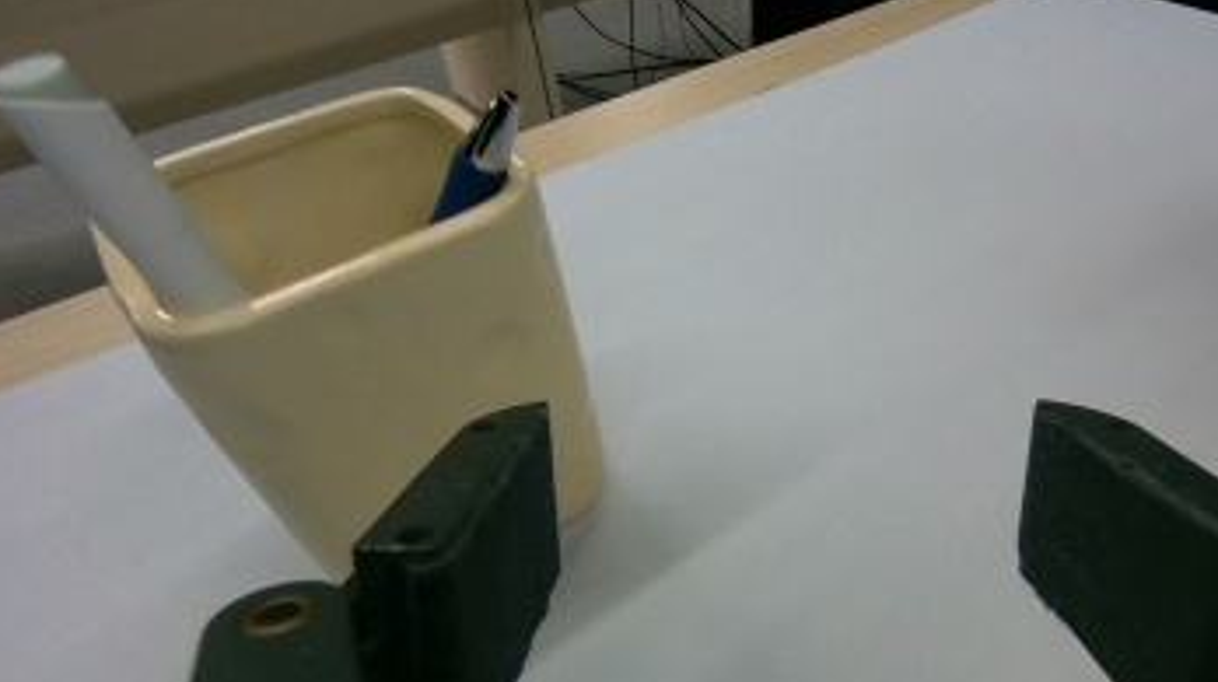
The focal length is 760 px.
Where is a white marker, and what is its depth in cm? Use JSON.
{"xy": [96, 180], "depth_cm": 11.6}
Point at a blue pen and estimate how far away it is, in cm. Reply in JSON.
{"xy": [477, 152], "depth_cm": 15.5}
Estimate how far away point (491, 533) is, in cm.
7.7
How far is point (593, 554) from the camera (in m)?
0.228
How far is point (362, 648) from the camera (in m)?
0.067
